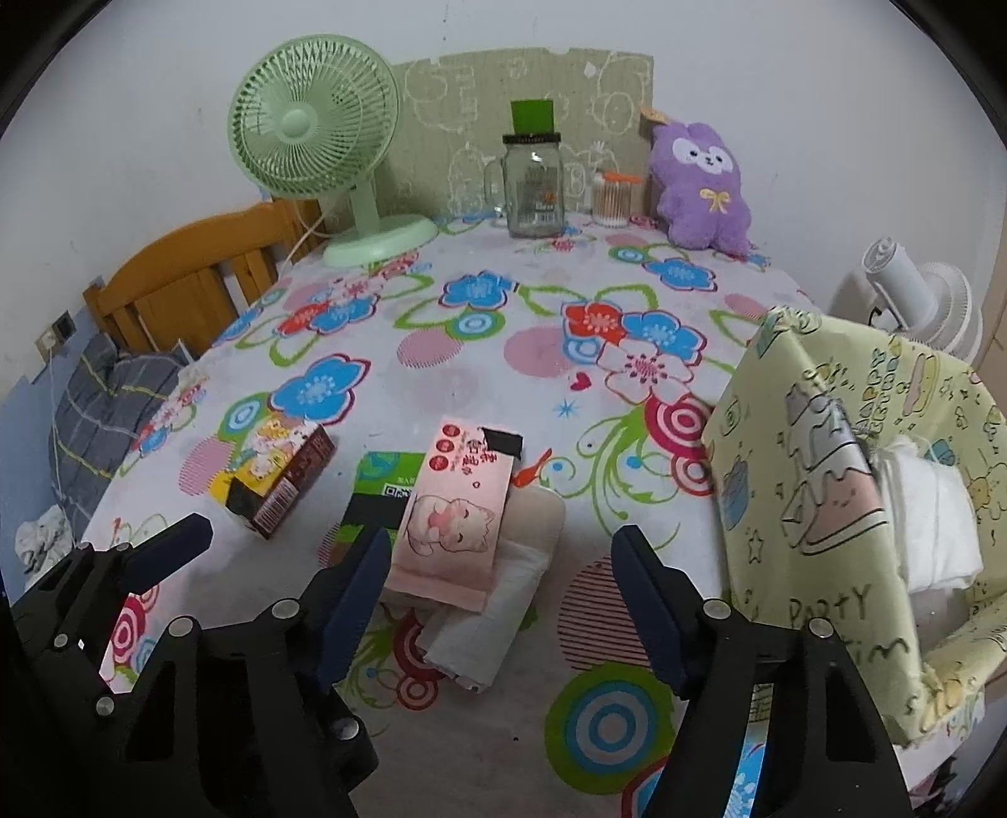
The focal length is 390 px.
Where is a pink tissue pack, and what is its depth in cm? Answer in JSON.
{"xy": [454, 516], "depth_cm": 15.3}
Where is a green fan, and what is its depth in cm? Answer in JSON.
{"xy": [315, 126], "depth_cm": 27.5}
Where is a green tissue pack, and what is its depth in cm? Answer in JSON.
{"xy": [378, 491], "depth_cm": 17.3}
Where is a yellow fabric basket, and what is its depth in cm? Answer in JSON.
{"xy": [819, 504], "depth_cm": 8.2}
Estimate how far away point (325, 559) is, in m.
0.173
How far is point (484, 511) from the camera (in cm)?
15.6
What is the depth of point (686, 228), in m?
0.394
